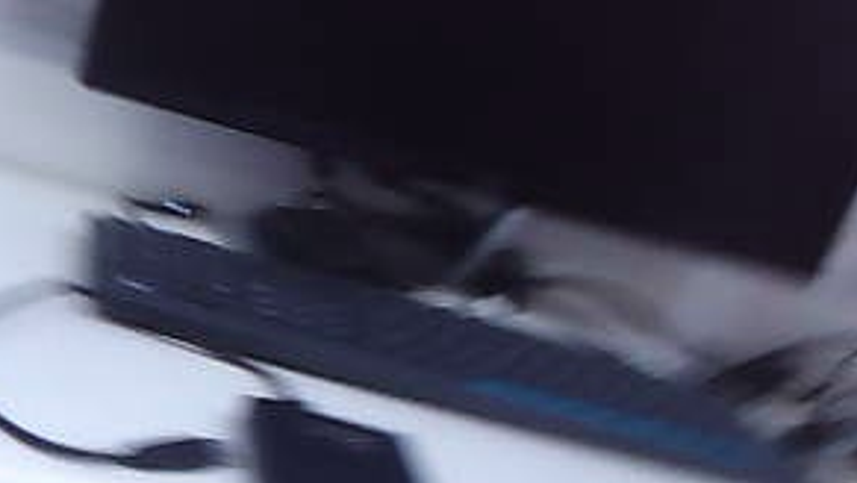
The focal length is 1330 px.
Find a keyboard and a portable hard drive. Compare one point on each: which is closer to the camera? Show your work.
Keyboard: pixel (178, 287), depth ≈ 69.1 cm
Portable hard drive: pixel (334, 478), depth ≈ 54.9 cm
Comparison: 54.9 < 69.1
Closer: portable hard drive
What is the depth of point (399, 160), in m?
0.85
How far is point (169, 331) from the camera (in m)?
0.67
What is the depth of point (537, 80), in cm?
84.9
